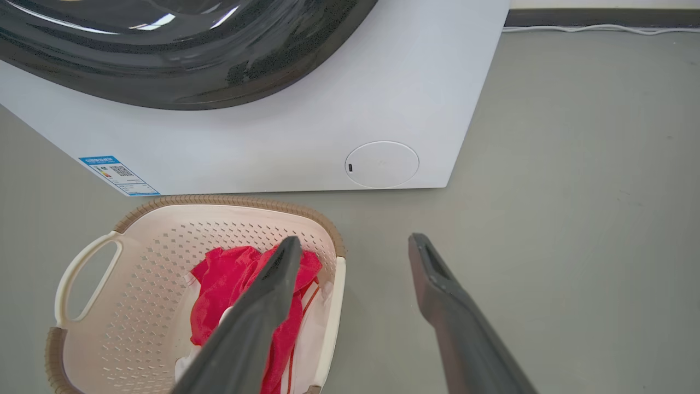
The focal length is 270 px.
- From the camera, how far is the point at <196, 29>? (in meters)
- about 0.235 meters
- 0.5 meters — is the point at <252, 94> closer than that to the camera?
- yes
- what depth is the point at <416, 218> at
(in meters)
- about 0.443 meters
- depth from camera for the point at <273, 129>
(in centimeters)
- about 34.9 centimeters
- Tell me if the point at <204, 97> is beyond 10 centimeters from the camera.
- yes
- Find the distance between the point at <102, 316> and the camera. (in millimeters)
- about 297 millimeters
